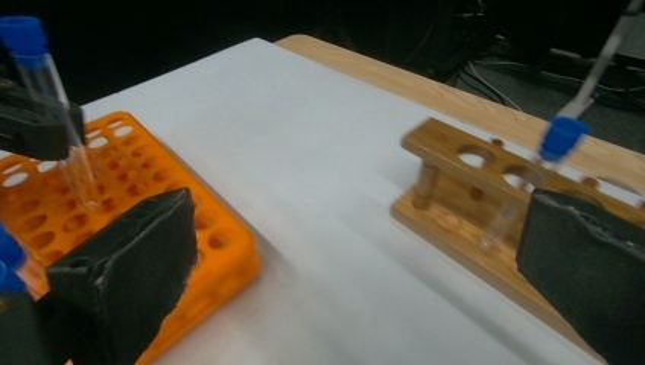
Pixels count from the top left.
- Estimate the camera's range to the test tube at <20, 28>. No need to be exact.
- The camera is 15 centimeters from the test tube at <20, 28>.
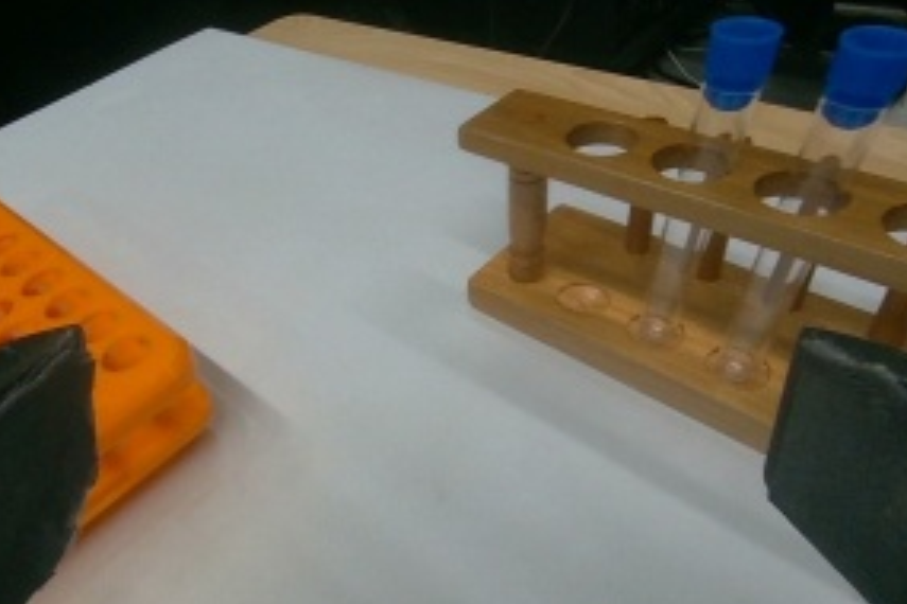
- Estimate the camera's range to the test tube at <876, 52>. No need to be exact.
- The camera is 15 centimeters from the test tube at <876, 52>.
